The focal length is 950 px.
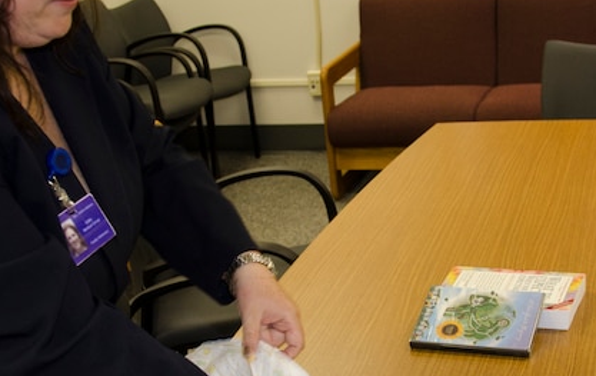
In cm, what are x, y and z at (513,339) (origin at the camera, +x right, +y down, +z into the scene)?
(36, 25, 154)

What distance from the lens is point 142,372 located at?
1.16 meters

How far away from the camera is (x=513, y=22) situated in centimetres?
489

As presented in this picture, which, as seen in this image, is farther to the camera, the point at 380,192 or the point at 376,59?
the point at 376,59

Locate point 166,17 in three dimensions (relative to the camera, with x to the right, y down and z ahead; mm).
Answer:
(-774, -1009, 5718)

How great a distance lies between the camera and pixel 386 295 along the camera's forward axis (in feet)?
5.89

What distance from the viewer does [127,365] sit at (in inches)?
45.4

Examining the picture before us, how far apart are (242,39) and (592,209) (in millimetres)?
3744

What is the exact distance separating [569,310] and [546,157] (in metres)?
1.01

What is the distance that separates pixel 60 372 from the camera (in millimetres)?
1126

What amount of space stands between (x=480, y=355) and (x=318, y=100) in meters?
4.14

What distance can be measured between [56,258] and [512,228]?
3.90 ft

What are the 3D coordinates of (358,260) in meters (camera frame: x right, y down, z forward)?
(0.13, 0.15, 1.97)

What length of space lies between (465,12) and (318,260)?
3.28 metres

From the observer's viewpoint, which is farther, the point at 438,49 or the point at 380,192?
the point at 438,49

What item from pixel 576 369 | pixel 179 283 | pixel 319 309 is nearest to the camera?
pixel 576 369

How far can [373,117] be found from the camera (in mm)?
4642

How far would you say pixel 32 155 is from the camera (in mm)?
1257

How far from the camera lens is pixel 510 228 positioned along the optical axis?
2065 mm

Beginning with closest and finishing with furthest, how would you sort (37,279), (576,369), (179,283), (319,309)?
(37,279), (576,369), (319,309), (179,283)

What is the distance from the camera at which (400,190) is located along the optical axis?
238 cm

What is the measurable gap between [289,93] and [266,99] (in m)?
0.15

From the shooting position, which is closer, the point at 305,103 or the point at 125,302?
the point at 125,302
